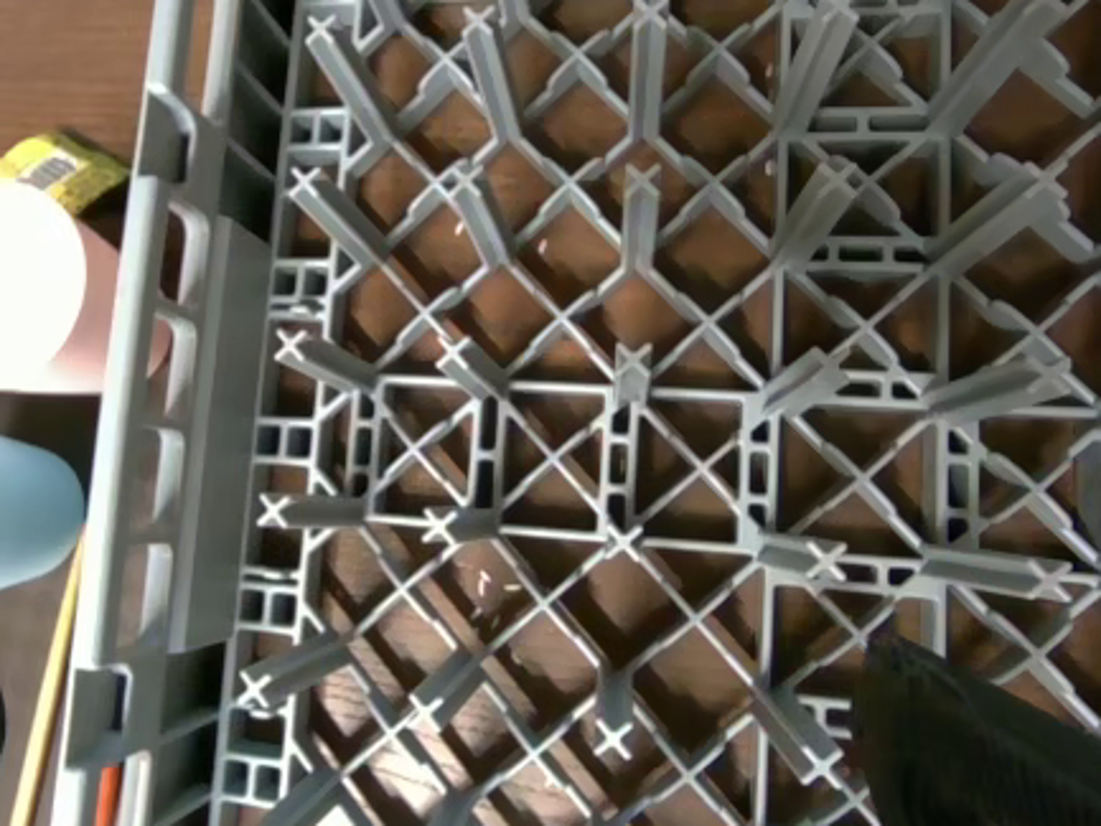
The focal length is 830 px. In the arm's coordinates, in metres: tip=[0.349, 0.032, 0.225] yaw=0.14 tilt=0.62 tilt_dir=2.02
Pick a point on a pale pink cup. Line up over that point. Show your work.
Pale pink cup: at (11, 285)
Going straight down, the gripper lands at: (562, 593)
Gap right in the picture ≈ -0.188 m
Gap up in the picture ≈ 0.109 m
Picture right, in the arm's axes = (cos(yaw), sin(yaw)) = (cos(0.14), sin(0.14)) = (0.990, 0.140)
Picture up, in the arm's axes = (-sin(yaw), cos(yaw)) = (-0.140, 0.990)
Move = gap right · picture right + gap up · picture up = -0.188 · (0.990, 0.140) + 0.109 · (-0.140, 0.990) = (-0.201, 0.082) m
New position = tip + move = (0.349, 0.032) + (-0.201, 0.082) = (0.148, 0.114) m
Length of the move = √((-0.201)² + 0.082²) = 0.217 m
Lined up to begin with (within 0.02 m)? 0.217 ≥ 0.02, so no
